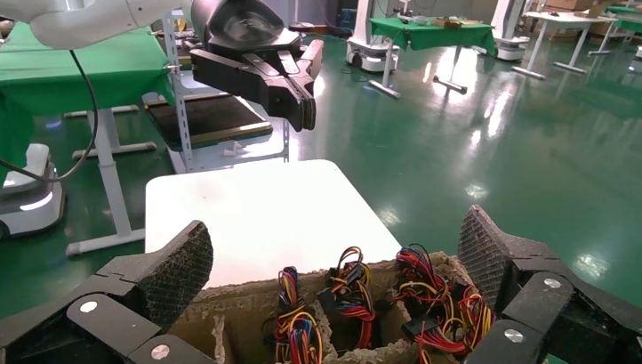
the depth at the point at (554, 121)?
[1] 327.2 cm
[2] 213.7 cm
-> 1
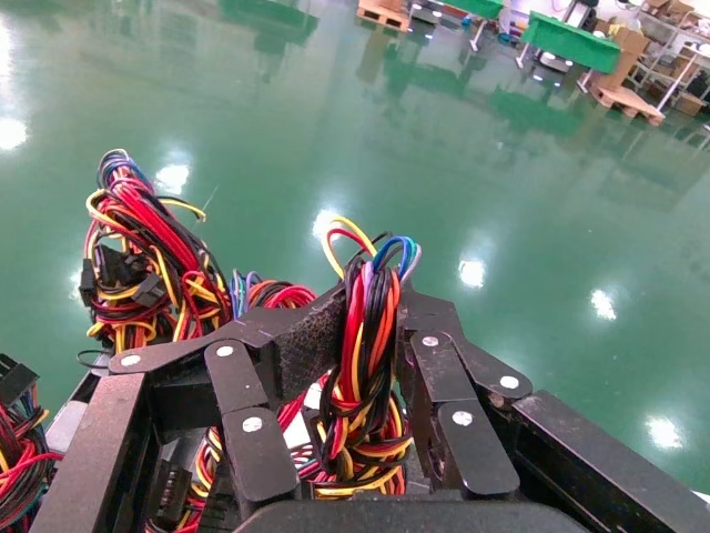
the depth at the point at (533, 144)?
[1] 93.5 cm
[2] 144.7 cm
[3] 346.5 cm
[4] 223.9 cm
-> 3
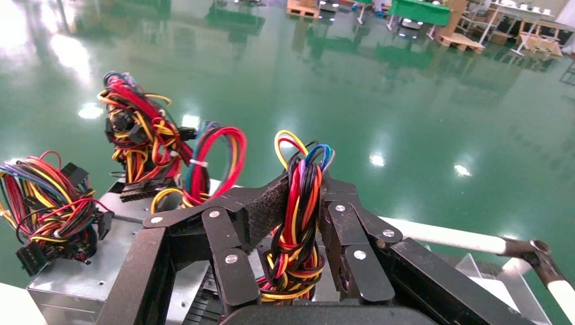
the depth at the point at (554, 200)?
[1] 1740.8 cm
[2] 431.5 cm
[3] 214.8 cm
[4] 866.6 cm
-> 3
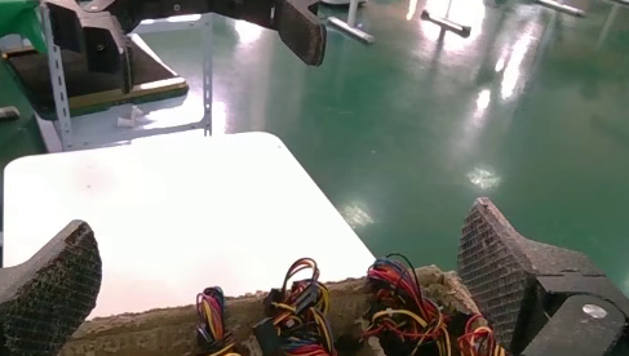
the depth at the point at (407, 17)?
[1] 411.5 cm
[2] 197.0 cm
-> 1
